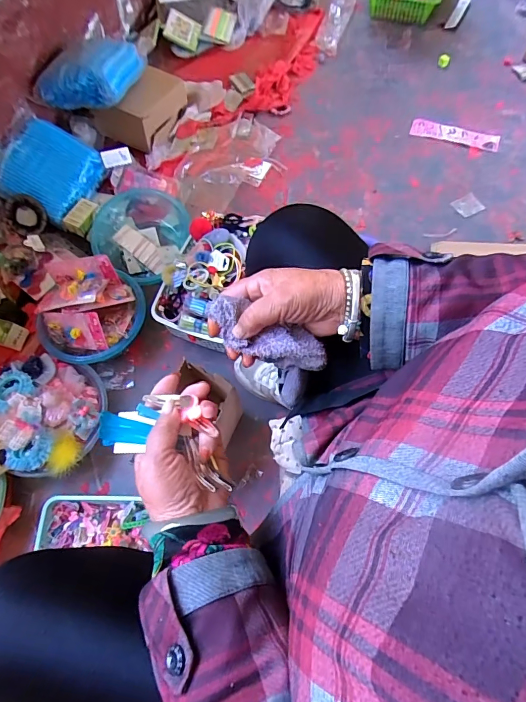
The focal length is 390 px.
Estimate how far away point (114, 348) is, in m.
0.77
